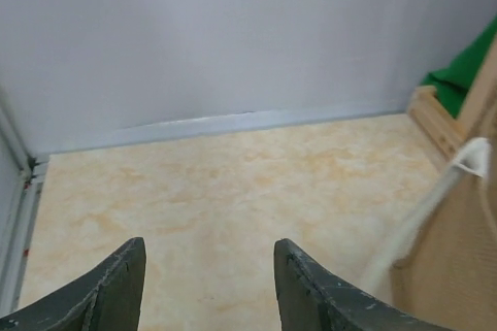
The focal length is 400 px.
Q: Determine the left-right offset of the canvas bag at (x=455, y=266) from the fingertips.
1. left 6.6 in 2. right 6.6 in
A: 2.
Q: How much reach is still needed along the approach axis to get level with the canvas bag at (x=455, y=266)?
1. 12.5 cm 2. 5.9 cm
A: 2.
